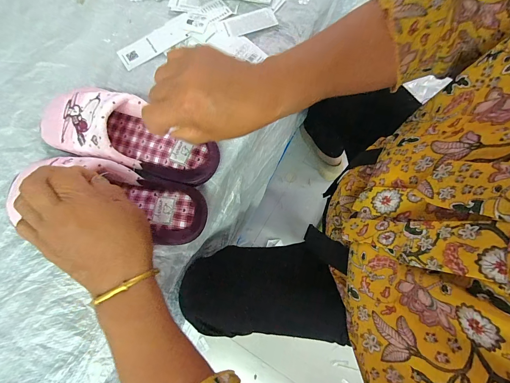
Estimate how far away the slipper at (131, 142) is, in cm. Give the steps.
Edge pixels: (46, 108), (220, 160)
Actual size across the view ≈ 23.0 cm
Size in pixels = √((220 − 46)² + (160 − 108)²) = 182 px
Focal length ≈ 270 px
Distance from the camera = focal length × actual size ÷ size in pixels = 270 × 23.0 ÷ 182 = 34.1 cm
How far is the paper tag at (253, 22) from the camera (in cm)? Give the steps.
Edge pixels: (225, 29), (275, 15)
Actual size across the view ≈ 8.4 cm
Size in pixels = √((275 − 225)² + (29 − 15)²) = 52 px
Distance from the camera = focal length × actual size ÷ size in pixels = 270 × 8.4 ÷ 52 = 43.6 cm
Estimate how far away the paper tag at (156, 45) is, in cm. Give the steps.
Edge pixels: (120, 58), (187, 18)
Actual size across the view ≈ 12.6 cm
Size in pixels = √((187 − 120)² + (58 − 18)²) = 78 px
Distance from the camera = focal length × actual size ÷ size in pixels = 270 × 12.6 ÷ 78 = 43.6 cm
